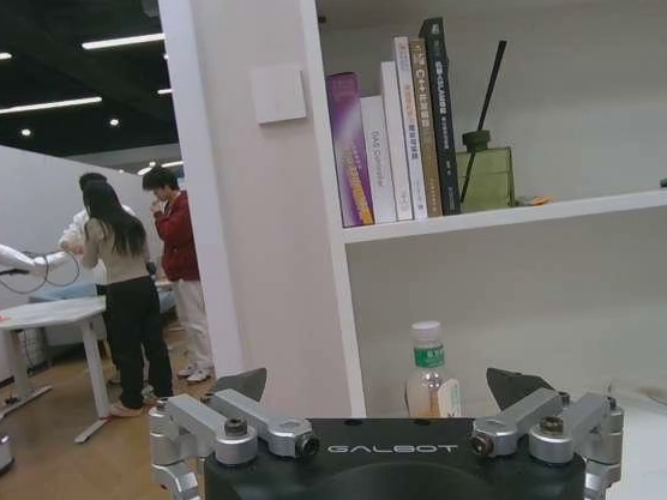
- Looking at this photo, what's the depth of the point at column 50, row 78?
- I'd say 5.86 m.
- Looking at this photo, what's the depth of the point at column 264, row 98?
- I'd say 0.82 m.
- Looking at this photo, what's the depth of the point at column 456, row 96?
- I'd say 0.81 m.
- Looking at this photo, what's the depth of the point at column 132, row 361?
- I'd say 2.99 m.
